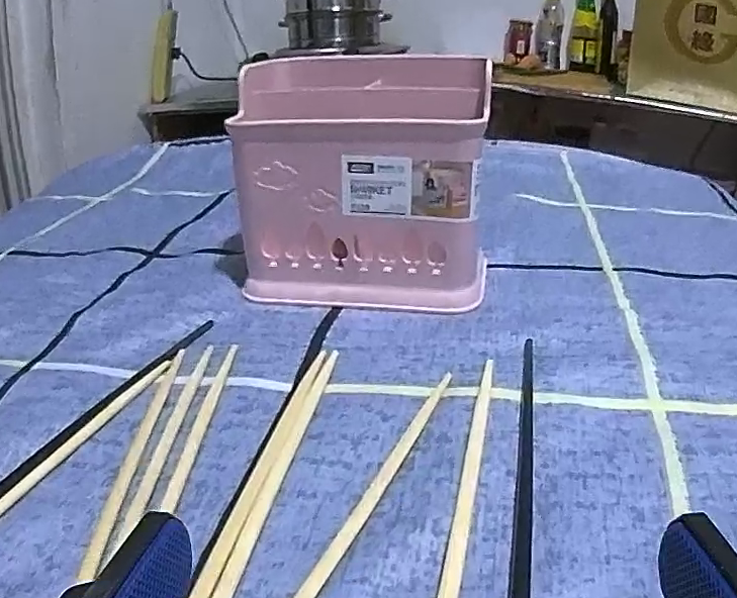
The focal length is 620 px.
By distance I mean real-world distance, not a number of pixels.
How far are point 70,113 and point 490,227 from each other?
112.5cm

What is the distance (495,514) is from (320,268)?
0.196m

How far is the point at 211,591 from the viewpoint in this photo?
18.5 centimetres

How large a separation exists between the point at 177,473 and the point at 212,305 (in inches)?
5.88

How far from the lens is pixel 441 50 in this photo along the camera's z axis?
1652 mm

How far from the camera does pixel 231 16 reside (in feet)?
5.642

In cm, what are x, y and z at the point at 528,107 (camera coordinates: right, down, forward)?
(40.4, -50.2, 152.6)

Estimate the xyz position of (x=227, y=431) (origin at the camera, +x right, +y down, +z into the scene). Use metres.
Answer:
(-0.062, 0.057, 0.264)

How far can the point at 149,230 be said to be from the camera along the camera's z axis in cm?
50.1

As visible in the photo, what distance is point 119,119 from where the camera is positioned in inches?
54.18

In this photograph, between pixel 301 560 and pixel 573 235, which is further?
pixel 573 235

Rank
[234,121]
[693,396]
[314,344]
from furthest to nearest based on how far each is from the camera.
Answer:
[234,121] → [314,344] → [693,396]

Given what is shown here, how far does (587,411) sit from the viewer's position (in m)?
0.261

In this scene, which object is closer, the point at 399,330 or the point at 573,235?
the point at 399,330

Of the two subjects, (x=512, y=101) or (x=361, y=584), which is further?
(x=512, y=101)

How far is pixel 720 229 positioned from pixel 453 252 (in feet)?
0.935

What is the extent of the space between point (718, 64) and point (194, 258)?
1125 millimetres

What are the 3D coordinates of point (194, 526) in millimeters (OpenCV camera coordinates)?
(-66, 83, 214)

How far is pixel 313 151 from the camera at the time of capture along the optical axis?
33.4 cm

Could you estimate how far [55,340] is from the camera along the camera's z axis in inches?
13.47

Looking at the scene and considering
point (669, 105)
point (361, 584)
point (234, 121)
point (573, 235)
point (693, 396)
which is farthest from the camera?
point (669, 105)

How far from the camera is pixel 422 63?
38.9 cm
